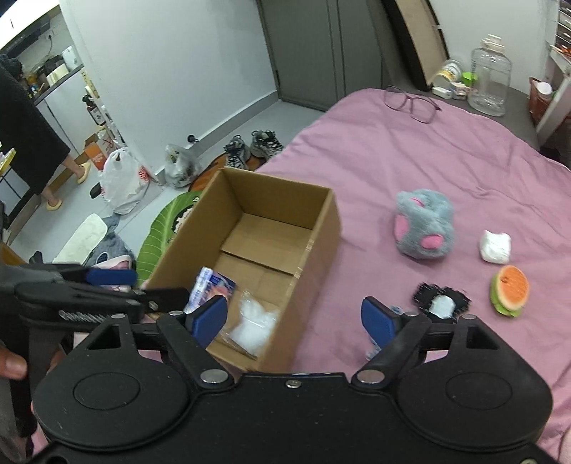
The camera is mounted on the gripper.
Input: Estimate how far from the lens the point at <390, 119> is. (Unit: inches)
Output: 18.6
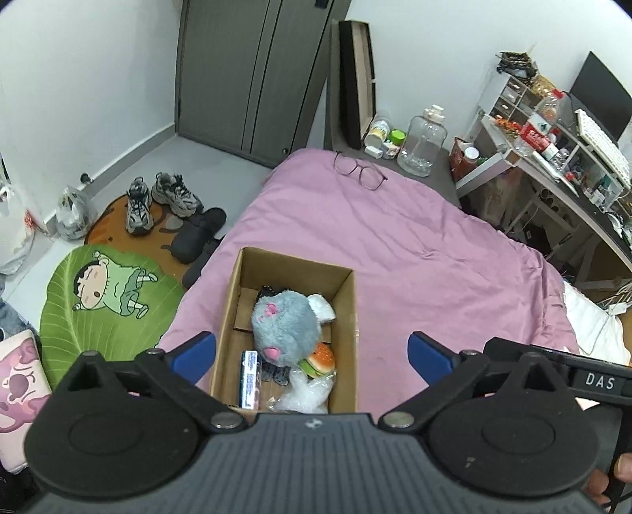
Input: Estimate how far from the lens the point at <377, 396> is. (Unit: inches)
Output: 15.1
